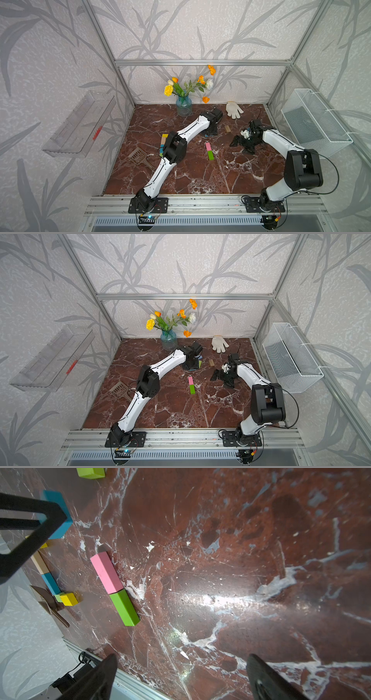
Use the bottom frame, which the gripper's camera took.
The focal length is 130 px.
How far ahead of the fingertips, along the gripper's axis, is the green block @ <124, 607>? About 11.2cm
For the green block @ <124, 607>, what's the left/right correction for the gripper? 9.4cm left
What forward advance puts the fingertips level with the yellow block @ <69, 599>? About 22.3cm
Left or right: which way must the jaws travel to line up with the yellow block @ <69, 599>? Left
